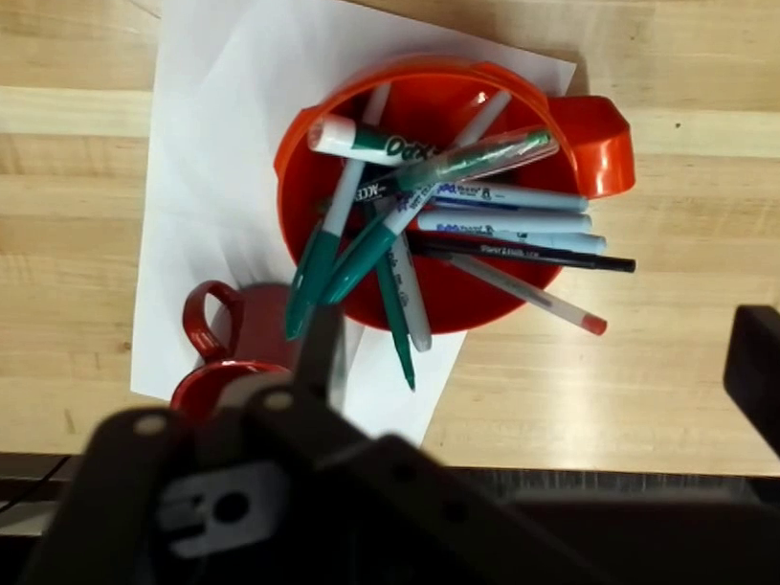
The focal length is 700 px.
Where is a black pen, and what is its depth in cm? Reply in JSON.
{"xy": [432, 245], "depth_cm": 35.3}
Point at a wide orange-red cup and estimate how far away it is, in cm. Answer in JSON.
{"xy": [593, 154], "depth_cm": 30.8}
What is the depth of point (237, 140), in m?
0.385
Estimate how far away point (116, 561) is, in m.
0.080
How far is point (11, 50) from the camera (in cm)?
36.0
